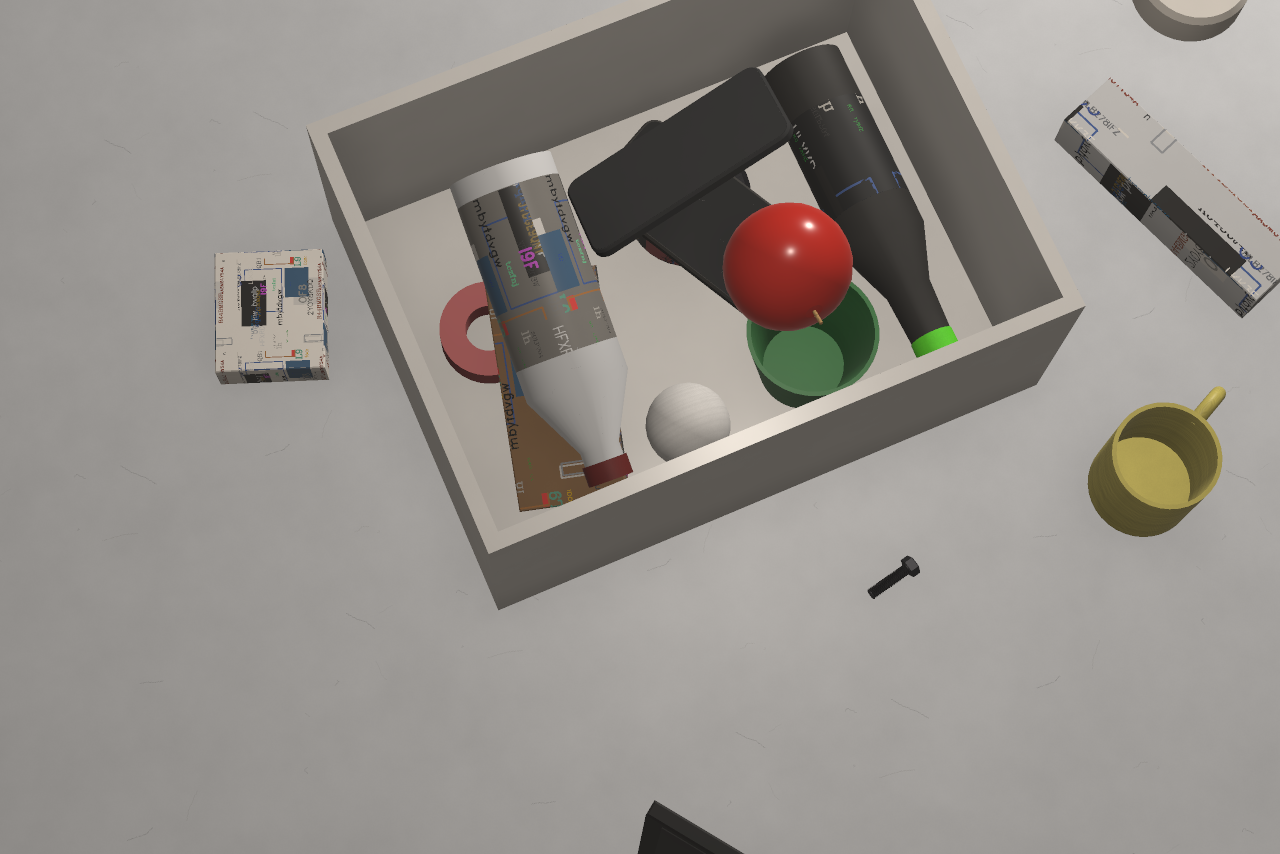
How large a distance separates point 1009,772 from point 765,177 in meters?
0.44

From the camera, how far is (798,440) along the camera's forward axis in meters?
1.51

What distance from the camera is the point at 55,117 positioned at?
66.88 inches

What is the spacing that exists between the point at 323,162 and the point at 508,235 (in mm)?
126

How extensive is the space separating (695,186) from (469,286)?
0.639 ft

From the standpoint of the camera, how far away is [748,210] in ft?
5.24

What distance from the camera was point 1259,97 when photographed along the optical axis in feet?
5.65

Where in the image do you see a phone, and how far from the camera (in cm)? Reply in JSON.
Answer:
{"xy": [679, 161], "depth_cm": 155.8}

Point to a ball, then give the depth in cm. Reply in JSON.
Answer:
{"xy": [686, 420], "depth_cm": 158.7}

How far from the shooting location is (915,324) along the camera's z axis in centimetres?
162.4

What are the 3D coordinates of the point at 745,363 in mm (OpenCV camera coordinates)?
(72, -44, 1658)

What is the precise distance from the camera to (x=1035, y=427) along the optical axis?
165.3 centimetres

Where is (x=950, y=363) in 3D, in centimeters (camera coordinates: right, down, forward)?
(19.1, -3.9, 149.0)

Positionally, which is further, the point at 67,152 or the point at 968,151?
the point at 67,152

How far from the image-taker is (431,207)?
1.68 metres

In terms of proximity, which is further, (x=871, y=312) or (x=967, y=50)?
(x=967, y=50)

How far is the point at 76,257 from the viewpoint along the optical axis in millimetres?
1671

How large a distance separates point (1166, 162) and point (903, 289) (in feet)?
0.69
